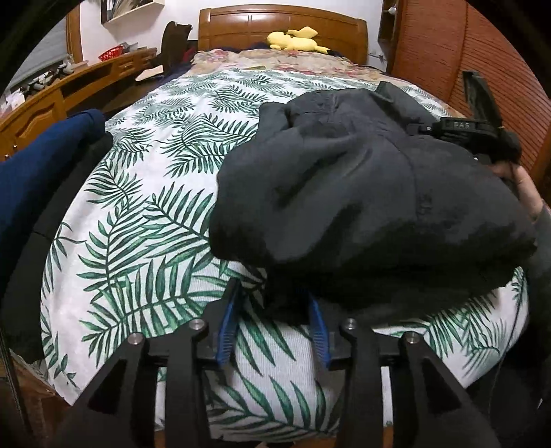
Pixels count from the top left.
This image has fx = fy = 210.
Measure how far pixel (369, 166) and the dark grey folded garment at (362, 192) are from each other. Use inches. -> I'd say 0.5in.
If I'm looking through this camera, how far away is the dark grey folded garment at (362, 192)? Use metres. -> 0.083m or so.
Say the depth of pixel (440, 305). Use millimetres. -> Around 108mm.
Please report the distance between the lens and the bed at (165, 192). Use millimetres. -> About 191mm.
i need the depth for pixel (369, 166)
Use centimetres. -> I'd estimate 8.4cm.
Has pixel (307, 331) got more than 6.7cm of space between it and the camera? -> yes
